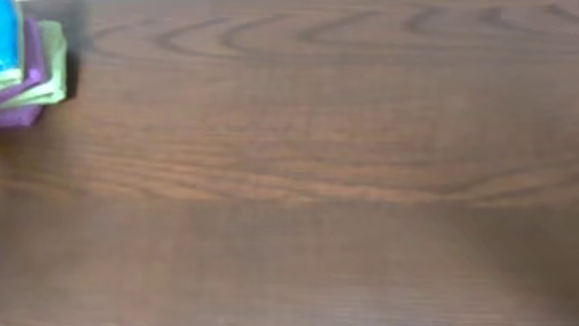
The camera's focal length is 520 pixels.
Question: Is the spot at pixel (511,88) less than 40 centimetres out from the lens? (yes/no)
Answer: No

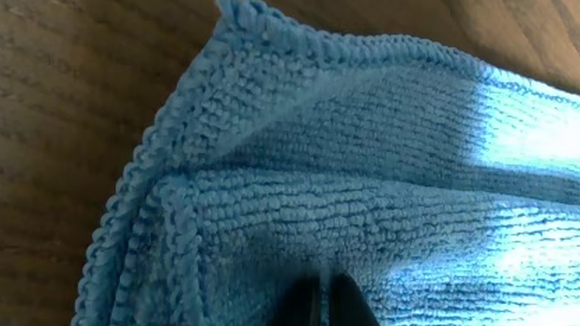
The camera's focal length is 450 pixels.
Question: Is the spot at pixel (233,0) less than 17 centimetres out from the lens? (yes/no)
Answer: Yes

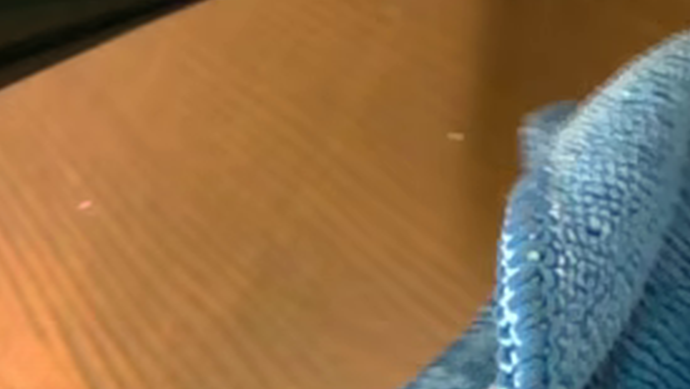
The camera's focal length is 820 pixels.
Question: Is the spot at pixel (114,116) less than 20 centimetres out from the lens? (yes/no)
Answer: No

